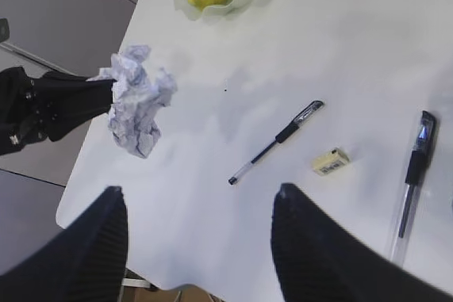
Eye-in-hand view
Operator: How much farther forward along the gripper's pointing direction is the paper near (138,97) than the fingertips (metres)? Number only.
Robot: 0.240
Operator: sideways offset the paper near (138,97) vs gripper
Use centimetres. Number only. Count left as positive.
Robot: 5.0
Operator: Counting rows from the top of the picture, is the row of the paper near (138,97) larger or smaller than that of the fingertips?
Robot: smaller
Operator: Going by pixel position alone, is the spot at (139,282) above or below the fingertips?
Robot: below
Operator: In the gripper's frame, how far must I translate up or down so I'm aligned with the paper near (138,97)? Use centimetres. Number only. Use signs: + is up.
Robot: -6.4
